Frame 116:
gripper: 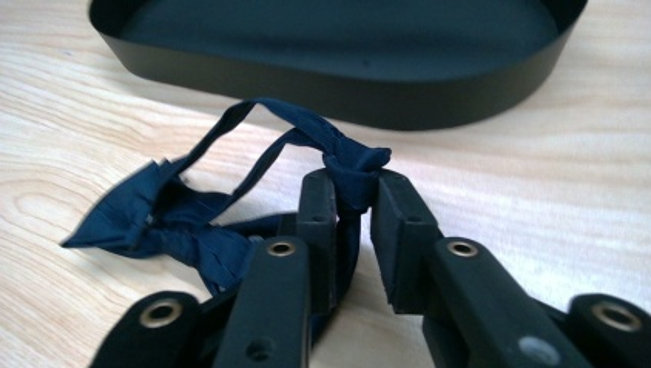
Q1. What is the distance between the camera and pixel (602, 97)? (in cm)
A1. 15.1

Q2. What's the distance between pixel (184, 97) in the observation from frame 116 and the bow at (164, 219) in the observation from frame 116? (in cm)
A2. 9.8

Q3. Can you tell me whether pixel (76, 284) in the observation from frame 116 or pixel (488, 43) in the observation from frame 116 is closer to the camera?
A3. pixel (76, 284) in the observation from frame 116

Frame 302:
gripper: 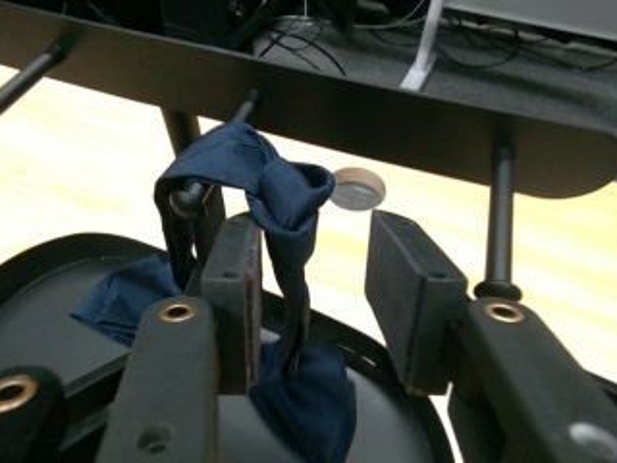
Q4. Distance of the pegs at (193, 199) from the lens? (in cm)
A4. 7.9

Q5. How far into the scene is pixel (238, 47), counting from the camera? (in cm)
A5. 157.5

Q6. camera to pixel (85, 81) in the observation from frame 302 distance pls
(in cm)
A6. 12.9

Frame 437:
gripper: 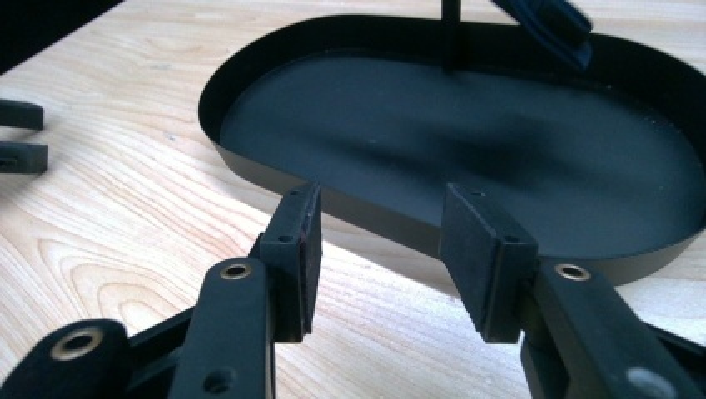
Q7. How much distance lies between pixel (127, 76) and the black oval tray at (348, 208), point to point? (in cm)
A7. 31.9

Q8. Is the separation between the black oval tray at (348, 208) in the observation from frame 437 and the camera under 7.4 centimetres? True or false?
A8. False

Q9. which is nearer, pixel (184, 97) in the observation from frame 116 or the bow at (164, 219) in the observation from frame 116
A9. bow at (164, 219) in the observation from frame 116

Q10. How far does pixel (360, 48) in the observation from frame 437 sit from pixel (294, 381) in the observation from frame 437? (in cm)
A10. 24.5

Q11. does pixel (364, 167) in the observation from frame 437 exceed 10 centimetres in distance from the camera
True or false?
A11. True

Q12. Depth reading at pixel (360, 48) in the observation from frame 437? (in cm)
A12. 29.1

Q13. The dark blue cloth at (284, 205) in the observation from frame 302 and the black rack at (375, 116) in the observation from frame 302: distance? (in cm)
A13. 3.7

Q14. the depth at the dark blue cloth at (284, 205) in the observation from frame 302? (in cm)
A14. 9.0

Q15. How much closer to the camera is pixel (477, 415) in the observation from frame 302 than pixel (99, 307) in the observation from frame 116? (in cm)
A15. 6.0

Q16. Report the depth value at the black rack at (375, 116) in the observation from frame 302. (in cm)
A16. 10.7

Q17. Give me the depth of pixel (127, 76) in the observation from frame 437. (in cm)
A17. 36.3

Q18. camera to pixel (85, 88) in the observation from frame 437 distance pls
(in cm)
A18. 36.3

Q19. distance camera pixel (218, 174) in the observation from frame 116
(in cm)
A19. 15.9

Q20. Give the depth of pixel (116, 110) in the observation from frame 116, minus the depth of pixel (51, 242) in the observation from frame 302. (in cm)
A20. -6.8

